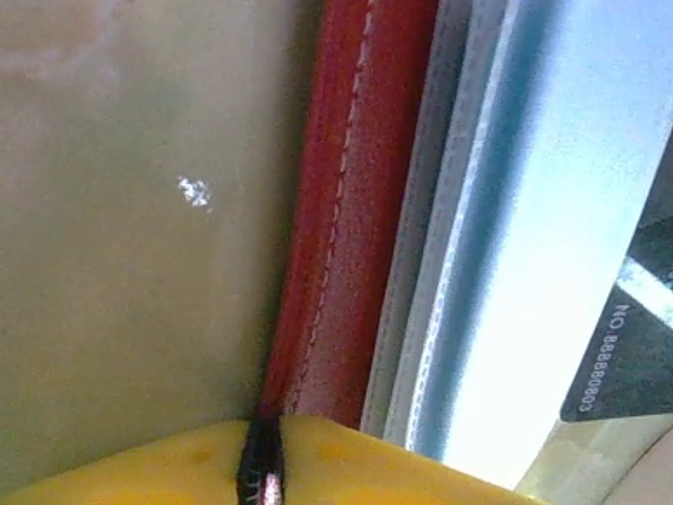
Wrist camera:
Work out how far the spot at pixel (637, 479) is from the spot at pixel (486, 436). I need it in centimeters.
approx. 17.9 centimeters
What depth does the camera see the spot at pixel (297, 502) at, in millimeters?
approx. 69 millimeters
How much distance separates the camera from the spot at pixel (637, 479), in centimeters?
approx. 26.1 centimeters
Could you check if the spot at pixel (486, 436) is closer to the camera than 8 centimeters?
no
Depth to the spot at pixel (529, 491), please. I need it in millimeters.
approx. 195 millimeters
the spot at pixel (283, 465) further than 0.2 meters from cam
no
